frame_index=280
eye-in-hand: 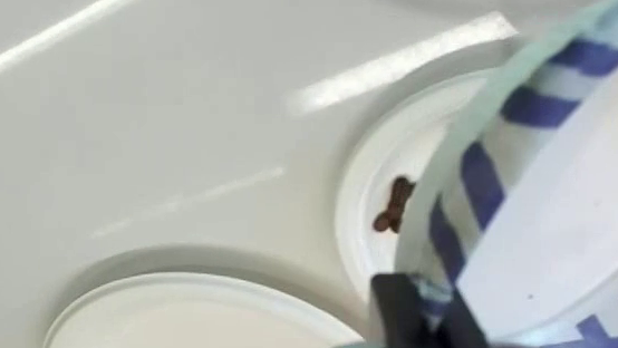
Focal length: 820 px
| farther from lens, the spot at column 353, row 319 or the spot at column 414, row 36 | The spot at column 353, row 319. |
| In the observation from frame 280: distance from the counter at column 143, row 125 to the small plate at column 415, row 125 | 119 millimetres. |
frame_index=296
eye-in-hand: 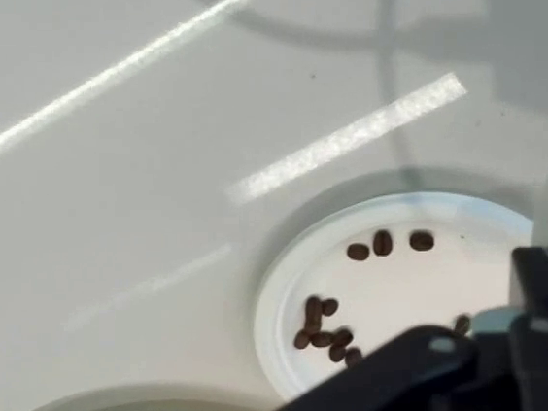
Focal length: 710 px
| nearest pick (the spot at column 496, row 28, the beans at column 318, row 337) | The spot at column 496, row 28. |
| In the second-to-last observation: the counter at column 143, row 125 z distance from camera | 360 millimetres. |
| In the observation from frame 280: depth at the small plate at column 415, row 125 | 325 millimetres. |
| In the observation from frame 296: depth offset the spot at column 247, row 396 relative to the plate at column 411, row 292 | 47 millimetres. |
